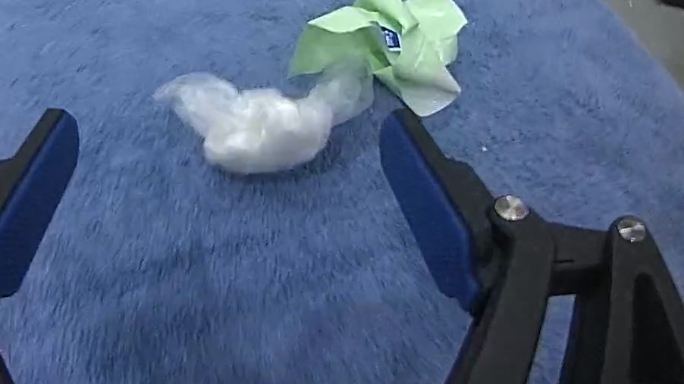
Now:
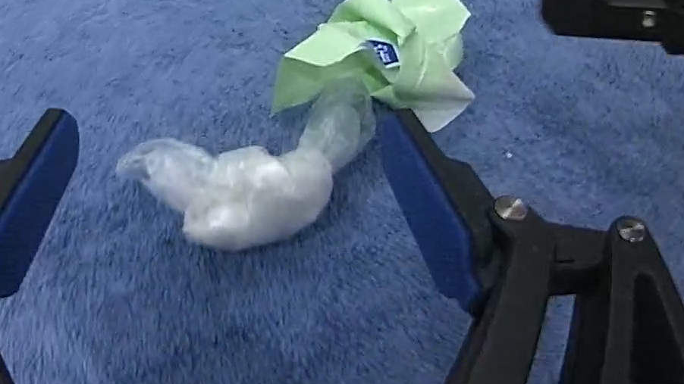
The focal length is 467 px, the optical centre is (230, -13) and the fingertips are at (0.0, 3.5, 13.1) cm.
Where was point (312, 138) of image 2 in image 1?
[320, 92]
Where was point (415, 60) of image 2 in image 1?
[414, 49]
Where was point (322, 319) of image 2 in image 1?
[304, 247]
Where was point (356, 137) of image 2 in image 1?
[355, 100]
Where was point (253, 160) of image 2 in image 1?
[271, 98]
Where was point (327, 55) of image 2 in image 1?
[341, 25]
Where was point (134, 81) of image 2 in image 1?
[177, 32]
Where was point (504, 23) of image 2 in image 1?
[500, 42]
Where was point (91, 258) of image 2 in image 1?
[118, 166]
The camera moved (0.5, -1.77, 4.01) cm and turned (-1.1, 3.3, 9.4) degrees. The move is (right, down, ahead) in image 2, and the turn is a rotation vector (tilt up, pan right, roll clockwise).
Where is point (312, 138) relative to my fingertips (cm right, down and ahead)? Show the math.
Same point in image 1: (320, 92)
Lens distortion: small
Without the rotation = (320, 92) rotated by (1.1, -3.3, -9.4) degrees = (307, 68)
Parallax in y = 68 - 138 = -70 px
Pixels from centre = 68 - (-13) = 81 px
Depth = (focal length * move down - pixels from centre * move ahead) / parallax = (467 * (-1.77) - 81 * 4.01) / (-70) = (-826.59 - 324.81) / (-70) = -1151.4 / (-70) = 16.4 cm
Right of the camera: about 3.0 cm
Down from the camera: about 5.6 cm
From the fingertips = (right, down, depth) - fingertips = (3.0, 5.6, 16.4) - (0.0, 3.5, 13.1) = (3.0, 2.1, 3.3) cm
Between the fingers? no
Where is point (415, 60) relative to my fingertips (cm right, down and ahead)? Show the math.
Same point in image 1: (414, 49)
Lens distortion: small
Without the rotation = (414, 49) rotated by (1.1, -3.3, -9.4) degrees = (390, 11)
Parallax in y = 11 - 60 = -49 px
Pixels from centre = 11 - (-13) = 24 px
Depth = (focal length * move down - pixels from centre * move ahead) / parallax = (467 * (-1.77) - 24 * 4.01) / (-49) = (-826.59 - 96.24) / (-49) = -922.83 / (-49) = 18.8 cm
Right of the camera: about 8.0 cm
Down from the camera: about 3.1 cm
From the fingertips = (right, down, depth) - fingertips = (8.0, 3.1, 18.8) - (0.0, 3.5, 13.1) = (8.0, -0.4, 5.7) cm
Between the fingers? no
